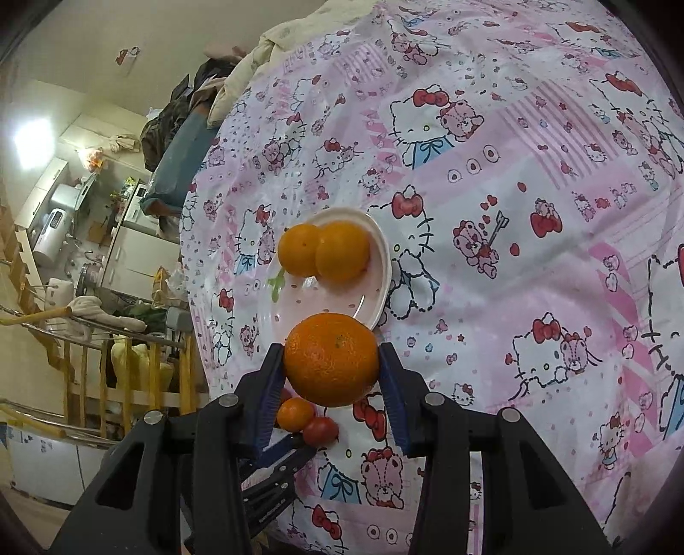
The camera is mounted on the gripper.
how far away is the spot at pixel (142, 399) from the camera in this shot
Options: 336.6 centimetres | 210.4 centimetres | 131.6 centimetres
131.6 centimetres
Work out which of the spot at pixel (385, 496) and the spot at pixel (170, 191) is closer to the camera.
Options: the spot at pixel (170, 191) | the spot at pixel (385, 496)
the spot at pixel (385, 496)
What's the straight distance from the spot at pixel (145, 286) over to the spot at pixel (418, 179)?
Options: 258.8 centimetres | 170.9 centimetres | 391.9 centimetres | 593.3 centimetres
258.8 centimetres
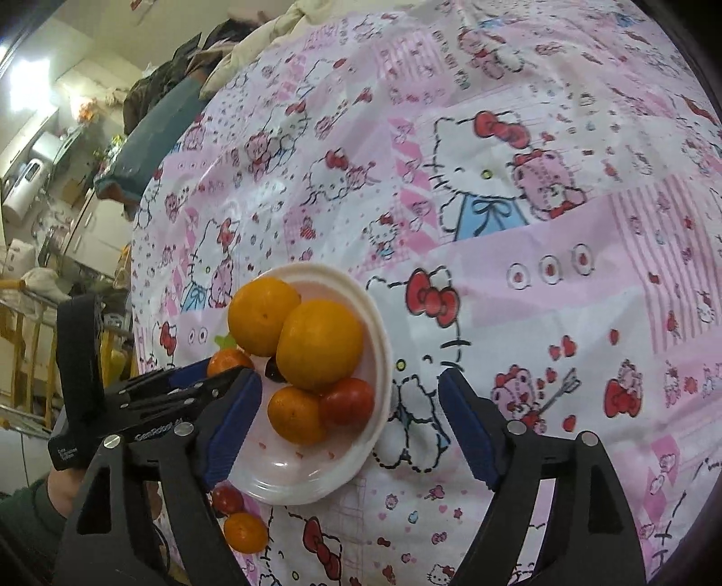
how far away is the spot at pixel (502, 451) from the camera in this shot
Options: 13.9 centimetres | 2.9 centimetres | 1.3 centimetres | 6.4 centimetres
6.4 centimetres
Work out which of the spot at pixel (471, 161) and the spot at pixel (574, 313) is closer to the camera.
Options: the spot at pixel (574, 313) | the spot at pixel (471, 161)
the spot at pixel (574, 313)
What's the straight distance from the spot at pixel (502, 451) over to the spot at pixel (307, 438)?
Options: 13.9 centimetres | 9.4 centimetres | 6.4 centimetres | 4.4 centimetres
13.9 centimetres
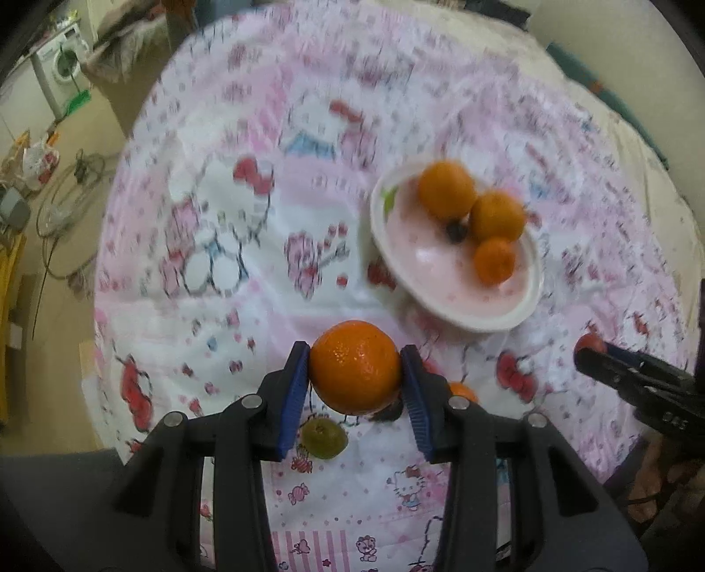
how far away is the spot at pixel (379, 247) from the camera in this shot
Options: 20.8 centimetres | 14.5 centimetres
20.8 centimetres
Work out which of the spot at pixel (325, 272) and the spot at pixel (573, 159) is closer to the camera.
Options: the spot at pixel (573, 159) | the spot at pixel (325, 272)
the spot at pixel (325, 272)
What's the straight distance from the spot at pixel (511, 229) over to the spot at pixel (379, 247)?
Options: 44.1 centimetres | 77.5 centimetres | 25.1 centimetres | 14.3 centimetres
14.3 centimetres
